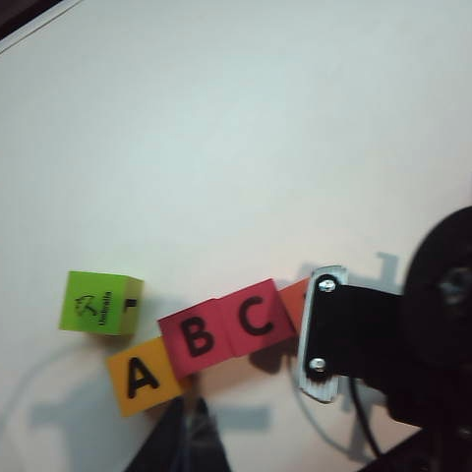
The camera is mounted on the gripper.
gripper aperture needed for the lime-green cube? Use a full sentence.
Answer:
For the lime-green cube, the width is 66 millimeters.
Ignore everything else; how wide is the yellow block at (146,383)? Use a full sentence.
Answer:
Edge to edge, the yellow block at (146,383) spans 49 millimeters.
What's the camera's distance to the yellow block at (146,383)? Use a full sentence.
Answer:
From where the picture was taken, the yellow block at (146,383) is about 360 millimeters away.
